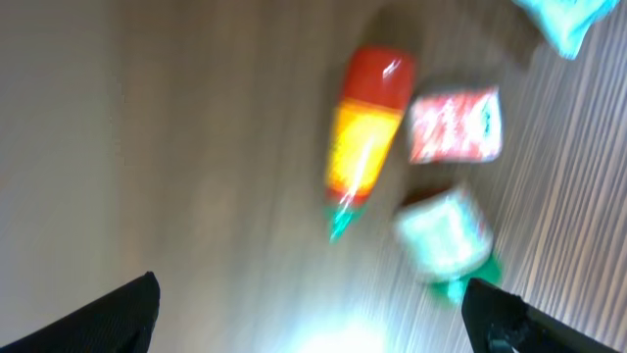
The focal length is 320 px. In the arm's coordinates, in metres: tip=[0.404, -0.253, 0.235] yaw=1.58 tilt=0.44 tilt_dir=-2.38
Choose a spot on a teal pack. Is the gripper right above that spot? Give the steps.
Teal pack: at (564, 18)
Going straight down, the gripper lands at: (384, 183)
Gap right in the picture ≈ 0.132 m
Gap up in the picture ≈ 0.136 m
Picture right, in the arm's axes = (cos(yaw), sin(yaw)) = (cos(1.58), sin(1.58)) = (-0.009, 1.000)
Picture up, in the arm's axes = (-sin(yaw), cos(yaw)) = (-1.000, -0.009)
Move = gap right × picture right + gap up × picture up = 0.132 × (-0.009, 1.000) + 0.136 × (-1.000, -0.009) = (-0.137, 0.131) m
Target = tip + move = (0.404, -0.253) + (-0.137, 0.131) = (0.267, -0.122) m
Distance to move = √((-0.137)² + 0.131²) = 0.190 m
Lined up (within 0.02 m)? 0.190 ≥ 0.02, so no
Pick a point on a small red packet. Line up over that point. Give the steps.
Small red packet: at (456, 135)
Going straight down, the gripper lands at: (384, 183)
Gap right in the picture ≈ 0.062 m
Gap up in the picture ≈ 0.048 m
Picture right, in the arm's axes = (cos(yaw), sin(yaw)) = (cos(1.58), sin(1.58)) = (-0.009, 1.000)
Picture up, in the arm's axes = (-sin(yaw), cos(yaw)) = (-1.000, -0.009)
Move = gap right × picture right + gap up × picture up = 0.062 × (-0.009, 1.000) + 0.048 × (-1.000, -0.009) = (-0.049, 0.062) m
Target = tip + move = (0.404, -0.253) + (-0.049, 0.062) = (0.355, -0.191) m
Distance to move = √((-0.049)² + 0.062²) = 0.079 m
Lined up before moving (within 0.02 m)? 0.079 ≥ 0.02, so no
